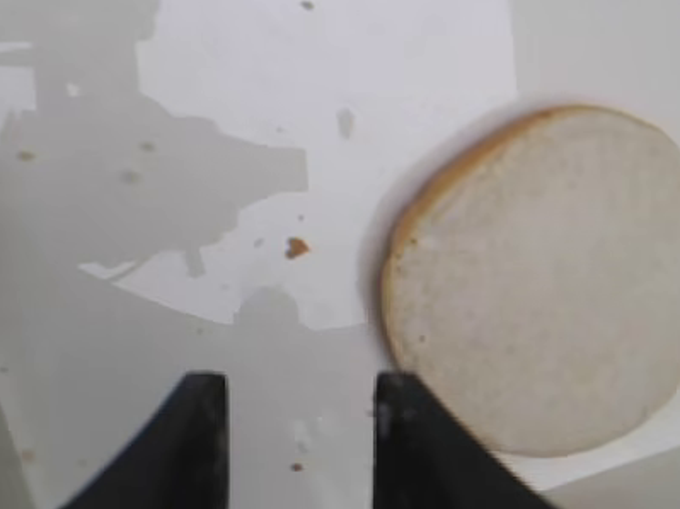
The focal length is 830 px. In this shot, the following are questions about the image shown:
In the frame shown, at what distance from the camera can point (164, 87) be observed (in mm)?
182

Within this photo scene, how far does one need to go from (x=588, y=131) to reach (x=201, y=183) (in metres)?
0.098

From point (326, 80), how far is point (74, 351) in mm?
87

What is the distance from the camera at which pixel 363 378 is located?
21.8 centimetres

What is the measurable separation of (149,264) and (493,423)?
10.5 cm

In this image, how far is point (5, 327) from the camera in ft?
0.617

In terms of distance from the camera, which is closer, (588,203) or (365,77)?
(365,77)

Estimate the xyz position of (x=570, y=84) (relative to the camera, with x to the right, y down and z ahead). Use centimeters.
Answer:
(5.7, -4.2, 20.9)

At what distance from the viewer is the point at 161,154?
0.186 metres

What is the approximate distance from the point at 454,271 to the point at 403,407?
0.114m

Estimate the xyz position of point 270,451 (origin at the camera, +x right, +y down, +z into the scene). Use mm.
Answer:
(-18, 51, 217)

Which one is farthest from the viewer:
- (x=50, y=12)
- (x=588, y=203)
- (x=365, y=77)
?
(x=588, y=203)

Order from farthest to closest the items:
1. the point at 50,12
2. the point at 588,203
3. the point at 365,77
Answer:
the point at 588,203
the point at 365,77
the point at 50,12

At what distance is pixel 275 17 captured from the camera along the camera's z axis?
184 mm

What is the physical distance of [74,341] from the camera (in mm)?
193

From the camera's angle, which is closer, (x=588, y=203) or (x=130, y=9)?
(x=130, y=9)

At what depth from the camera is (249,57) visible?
0.607ft

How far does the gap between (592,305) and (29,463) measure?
15.0 centimetres

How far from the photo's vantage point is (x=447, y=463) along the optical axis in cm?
9.0

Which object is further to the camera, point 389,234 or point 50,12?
point 389,234

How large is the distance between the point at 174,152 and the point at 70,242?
0.102 feet

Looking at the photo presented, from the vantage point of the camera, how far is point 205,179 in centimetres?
19.1

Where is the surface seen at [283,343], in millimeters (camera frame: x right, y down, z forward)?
(-14, 22, 208)
